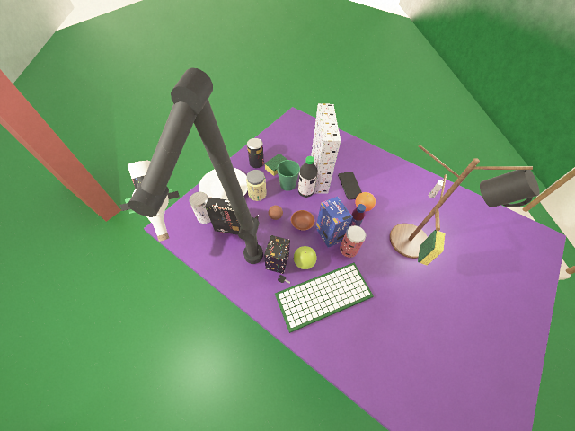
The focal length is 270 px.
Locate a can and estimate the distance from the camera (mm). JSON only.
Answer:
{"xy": [199, 206], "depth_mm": 948}

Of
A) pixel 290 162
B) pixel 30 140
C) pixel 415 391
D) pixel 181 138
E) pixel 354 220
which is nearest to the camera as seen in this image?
pixel 181 138

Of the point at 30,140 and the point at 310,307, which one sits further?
the point at 30,140

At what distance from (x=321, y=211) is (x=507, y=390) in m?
0.74

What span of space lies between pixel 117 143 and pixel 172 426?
224.6 centimetres

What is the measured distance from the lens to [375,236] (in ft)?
3.38

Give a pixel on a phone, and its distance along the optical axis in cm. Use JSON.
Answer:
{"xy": [349, 185], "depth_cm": 115.9}

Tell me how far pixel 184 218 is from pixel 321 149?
1.917 ft

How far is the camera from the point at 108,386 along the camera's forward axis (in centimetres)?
142.9

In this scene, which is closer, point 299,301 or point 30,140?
point 299,301

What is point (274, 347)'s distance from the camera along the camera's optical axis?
5.088 ft

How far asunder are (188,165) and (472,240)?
6.833ft

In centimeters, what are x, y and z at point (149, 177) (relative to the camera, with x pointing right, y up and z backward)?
(-24.6, 6.8, -48.2)

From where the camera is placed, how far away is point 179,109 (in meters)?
0.45

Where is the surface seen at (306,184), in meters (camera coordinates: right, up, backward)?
(0.076, 0.121, -1.059)

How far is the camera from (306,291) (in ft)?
2.92

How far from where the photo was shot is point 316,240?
1.02 meters

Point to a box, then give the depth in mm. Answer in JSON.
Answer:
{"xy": [325, 146], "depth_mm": 925}

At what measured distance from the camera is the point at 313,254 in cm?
91.0

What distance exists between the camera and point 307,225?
1.05 metres
